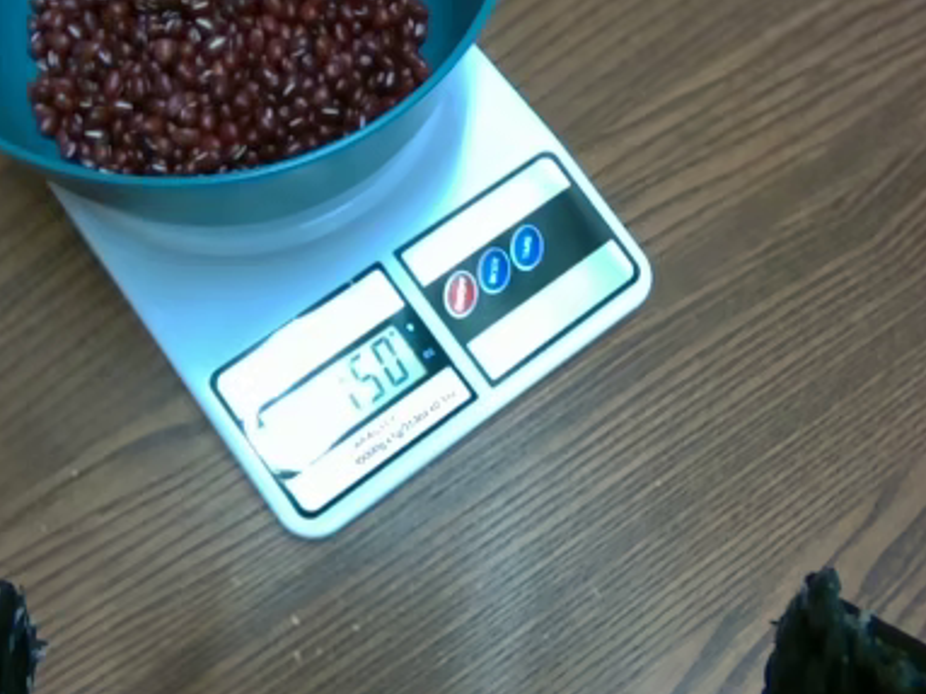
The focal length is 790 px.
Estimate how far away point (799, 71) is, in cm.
31.4
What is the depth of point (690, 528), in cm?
26.3
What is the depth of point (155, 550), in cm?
25.2
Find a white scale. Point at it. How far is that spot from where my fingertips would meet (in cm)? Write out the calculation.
Where the fingertips would meet: pixel (408, 628), depth ≈ 9.5 cm
White scale: pixel (356, 322), depth ≈ 25.6 cm
Ahead = object depth − fingertip depth = 25.6 − 9.5 = 16.1 cm
Right of the fingertips ≈ -1.8 cm
Down from the fingertips ≈ -4.3 cm
Straight-line distance = √(ahead² + right² + down²) = √(16.1² + (-1.8)² + (-4.3)²) = 16.8 cm
